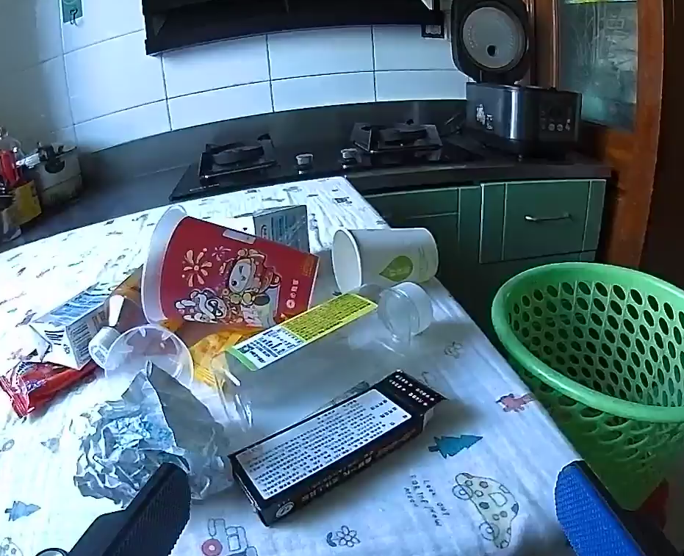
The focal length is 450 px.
depth check: the black box at <338, 446> vs the gas hob at <334, 156>, which is farther
Answer: gas hob
In this picture, how far from the camera is the wooden cabinet at <591, 24>, in centimetres? Just the number.
Answer: 104.9
The white paper cup at <386, 266> — depth, in centimetres? Just the number.
Answer: 39.4
Need depth of the spot at pixel <9, 356> from the camera. Report lengths in centimetres. Just the number.
Answer: 39.2
Let me know the depth of the green basket at <621, 355>. Report lengths in centimetres. Just the number.
Answer: 49.1
